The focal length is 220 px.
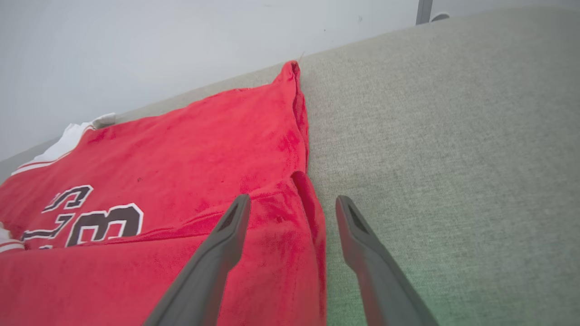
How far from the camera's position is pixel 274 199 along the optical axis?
5.79 inches

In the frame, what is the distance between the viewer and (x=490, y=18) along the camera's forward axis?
243mm

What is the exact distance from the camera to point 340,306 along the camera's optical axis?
0.385 feet

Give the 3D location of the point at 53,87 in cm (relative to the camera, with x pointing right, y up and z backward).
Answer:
(-49.9, 15.7, -44.6)

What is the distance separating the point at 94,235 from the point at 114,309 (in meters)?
0.080

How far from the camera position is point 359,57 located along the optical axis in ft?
0.806

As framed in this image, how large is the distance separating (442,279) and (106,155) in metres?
0.324

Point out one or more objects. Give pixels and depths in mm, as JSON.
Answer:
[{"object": "garment", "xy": [203, 140], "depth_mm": 216}]

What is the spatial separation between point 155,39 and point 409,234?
48.4cm

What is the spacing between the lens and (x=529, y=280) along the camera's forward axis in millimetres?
102

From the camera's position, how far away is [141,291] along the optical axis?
13.6cm

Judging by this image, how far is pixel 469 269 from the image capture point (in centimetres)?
11.2

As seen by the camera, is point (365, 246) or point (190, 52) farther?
point (190, 52)

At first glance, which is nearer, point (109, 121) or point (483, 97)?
point (483, 97)

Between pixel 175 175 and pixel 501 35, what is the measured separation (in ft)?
1.154

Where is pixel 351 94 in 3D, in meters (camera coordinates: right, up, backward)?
(0.058, 0.063, -0.208)

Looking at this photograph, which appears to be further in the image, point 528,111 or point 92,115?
point 92,115

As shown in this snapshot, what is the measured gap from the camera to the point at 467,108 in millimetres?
168
